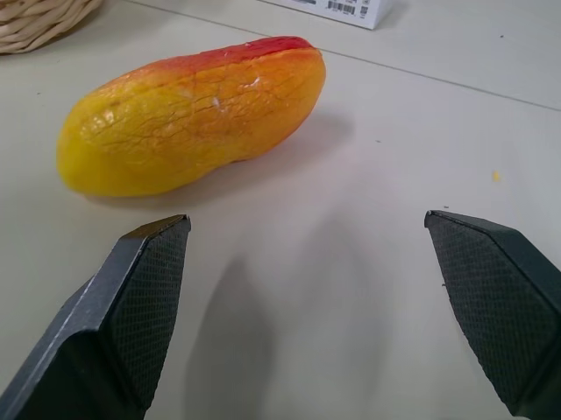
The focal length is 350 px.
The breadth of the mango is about 43mm.
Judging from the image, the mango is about 110mm long.
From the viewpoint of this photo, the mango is 118mm away.
